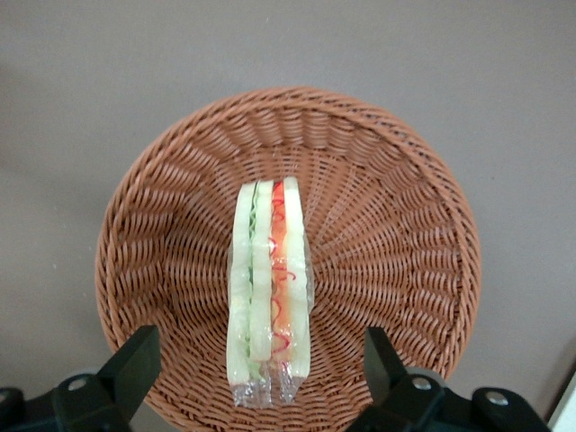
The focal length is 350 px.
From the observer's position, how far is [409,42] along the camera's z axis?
11.74 inches

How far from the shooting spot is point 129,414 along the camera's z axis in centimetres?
12.1

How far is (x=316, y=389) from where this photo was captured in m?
0.317

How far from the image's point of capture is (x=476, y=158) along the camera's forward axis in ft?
1.024

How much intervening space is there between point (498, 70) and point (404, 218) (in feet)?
0.503

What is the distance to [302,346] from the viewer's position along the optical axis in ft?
0.663

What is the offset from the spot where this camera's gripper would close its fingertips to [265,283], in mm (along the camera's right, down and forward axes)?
(-3, -12, 58)

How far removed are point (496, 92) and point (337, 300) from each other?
9.06 inches

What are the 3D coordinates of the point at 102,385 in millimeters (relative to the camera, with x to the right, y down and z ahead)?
(-59, 51, 108)

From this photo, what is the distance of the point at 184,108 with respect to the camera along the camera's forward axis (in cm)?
29.9

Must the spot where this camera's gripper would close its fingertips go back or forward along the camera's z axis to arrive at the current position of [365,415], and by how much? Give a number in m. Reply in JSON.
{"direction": "back", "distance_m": 0.079}

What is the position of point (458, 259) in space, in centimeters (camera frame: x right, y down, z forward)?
(12.8, 3.0, 26.4)

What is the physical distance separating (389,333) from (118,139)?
0.964 ft

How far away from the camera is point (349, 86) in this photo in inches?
11.85

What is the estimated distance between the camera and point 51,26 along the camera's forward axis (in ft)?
0.944

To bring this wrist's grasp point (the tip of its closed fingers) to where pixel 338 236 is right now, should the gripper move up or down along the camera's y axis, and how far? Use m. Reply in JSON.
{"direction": "up", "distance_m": 0.039}

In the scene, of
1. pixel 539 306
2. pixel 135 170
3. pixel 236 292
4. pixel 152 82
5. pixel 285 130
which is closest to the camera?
pixel 236 292

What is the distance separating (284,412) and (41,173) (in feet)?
0.975

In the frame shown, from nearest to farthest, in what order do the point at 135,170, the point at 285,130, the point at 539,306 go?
the point at 135,170 → the point at 285,130 → the point at 539,306

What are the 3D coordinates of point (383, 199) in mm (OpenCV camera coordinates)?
(80, -18, 299)

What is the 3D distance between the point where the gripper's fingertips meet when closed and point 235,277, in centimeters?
6.9

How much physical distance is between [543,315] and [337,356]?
20.4cm

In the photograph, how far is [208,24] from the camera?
291mm

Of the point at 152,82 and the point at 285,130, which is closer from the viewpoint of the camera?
the point at 285,130

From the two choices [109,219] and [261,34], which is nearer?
[109,219]

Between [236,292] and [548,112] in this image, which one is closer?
[236,292]

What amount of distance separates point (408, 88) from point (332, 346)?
238 mm
